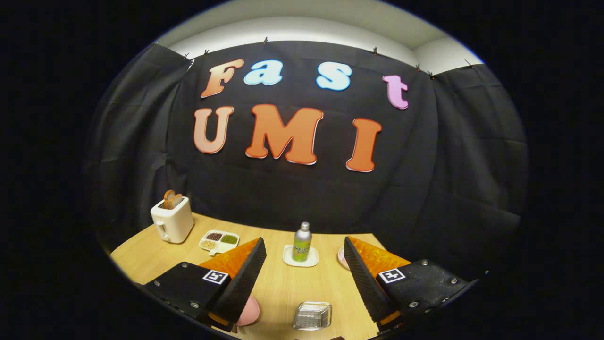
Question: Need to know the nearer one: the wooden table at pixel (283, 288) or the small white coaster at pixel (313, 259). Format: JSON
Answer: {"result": "wooden table"}

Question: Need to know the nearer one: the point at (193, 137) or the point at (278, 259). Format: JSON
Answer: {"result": "point at (278, 259)"}

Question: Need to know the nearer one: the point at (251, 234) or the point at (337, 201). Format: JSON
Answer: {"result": "point at (251, 234)"}

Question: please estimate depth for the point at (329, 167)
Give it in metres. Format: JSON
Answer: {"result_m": 0.752}

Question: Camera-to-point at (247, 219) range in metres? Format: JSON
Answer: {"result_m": 0.843}

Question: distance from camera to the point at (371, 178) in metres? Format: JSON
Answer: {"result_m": 0.757}

